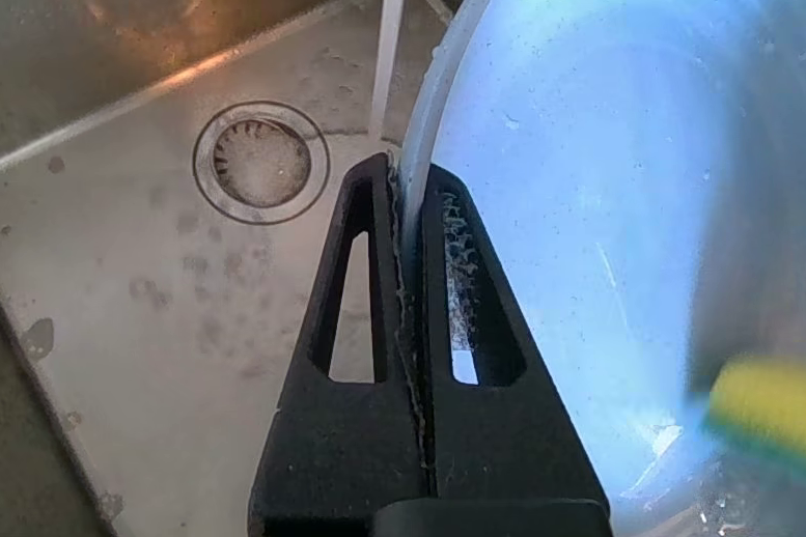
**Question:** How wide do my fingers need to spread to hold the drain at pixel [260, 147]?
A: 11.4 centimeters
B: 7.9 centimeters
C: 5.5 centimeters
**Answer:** A

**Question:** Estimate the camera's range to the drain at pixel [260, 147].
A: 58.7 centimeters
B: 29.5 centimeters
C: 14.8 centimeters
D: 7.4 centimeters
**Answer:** A

